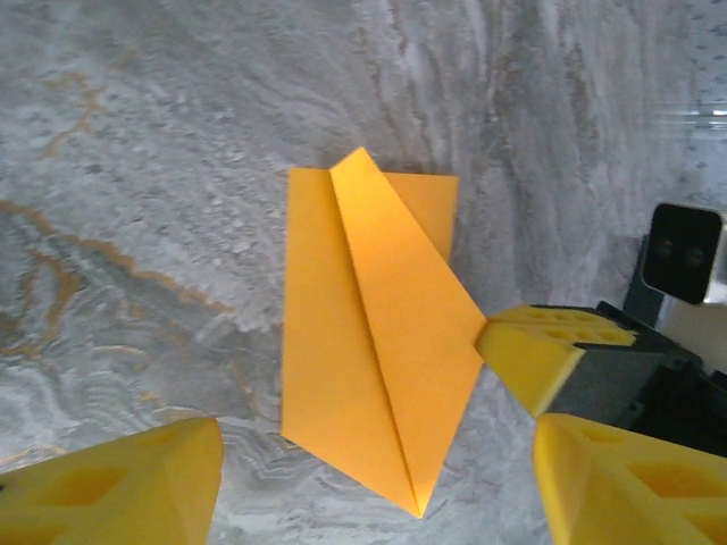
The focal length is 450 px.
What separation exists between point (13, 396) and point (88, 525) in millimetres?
69

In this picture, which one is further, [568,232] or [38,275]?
[568,232]

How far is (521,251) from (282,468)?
204mm

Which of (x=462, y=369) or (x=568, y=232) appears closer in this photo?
(x=462, y=369)

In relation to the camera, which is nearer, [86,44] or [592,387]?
[86,44]

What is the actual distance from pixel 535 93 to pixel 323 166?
168 millimetres

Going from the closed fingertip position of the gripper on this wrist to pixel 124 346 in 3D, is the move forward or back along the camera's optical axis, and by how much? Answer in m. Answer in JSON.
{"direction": "forward", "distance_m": 0.027}

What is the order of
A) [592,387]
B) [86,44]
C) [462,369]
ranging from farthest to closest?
1. [462,369]
2. [592,387]
3. [86,44]

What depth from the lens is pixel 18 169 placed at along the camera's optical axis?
3.74 inches

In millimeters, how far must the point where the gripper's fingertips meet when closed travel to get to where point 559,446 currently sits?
36

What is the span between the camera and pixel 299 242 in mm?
156

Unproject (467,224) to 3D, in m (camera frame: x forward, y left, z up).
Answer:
(0.237, -0.052, 0.026)

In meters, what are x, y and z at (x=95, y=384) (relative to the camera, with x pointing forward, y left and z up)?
(0.117, 0.072, -0.029)

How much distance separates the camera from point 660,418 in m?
0.186

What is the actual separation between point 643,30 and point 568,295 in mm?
236

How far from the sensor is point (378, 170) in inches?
6.38

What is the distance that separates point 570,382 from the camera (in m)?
0.173

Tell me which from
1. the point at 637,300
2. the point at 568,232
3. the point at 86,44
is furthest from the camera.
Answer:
the point at 637,300

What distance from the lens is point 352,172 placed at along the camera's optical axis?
0.159 m

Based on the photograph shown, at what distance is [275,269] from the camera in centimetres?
15.2

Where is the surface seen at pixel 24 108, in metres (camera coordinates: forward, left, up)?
(0.093, 0.073, 0.035)

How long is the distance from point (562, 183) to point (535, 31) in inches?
4.57

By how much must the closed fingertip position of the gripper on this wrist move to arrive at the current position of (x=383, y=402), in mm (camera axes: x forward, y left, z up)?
(105, -5, -22)

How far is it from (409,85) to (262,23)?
0.229ft

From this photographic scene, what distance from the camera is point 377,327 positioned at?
0.592ft

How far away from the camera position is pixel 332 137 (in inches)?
6.16

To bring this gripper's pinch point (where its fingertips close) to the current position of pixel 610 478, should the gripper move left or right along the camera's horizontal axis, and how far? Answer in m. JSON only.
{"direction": "right", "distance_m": 0.034}
